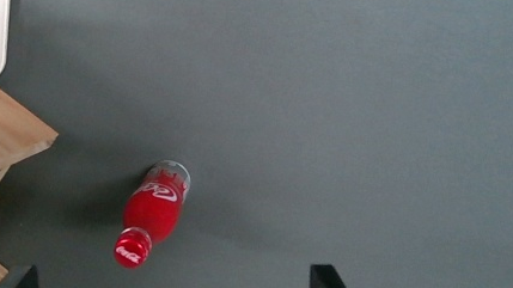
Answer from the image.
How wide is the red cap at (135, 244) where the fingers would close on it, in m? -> It measures about 0.028 m.
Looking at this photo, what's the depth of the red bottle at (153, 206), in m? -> Approximately 0.438 m.
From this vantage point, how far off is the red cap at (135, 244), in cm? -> Its depth is about 38.9 cm.
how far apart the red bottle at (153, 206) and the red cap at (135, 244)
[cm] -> Roughly 5.5 cm in a straight line.
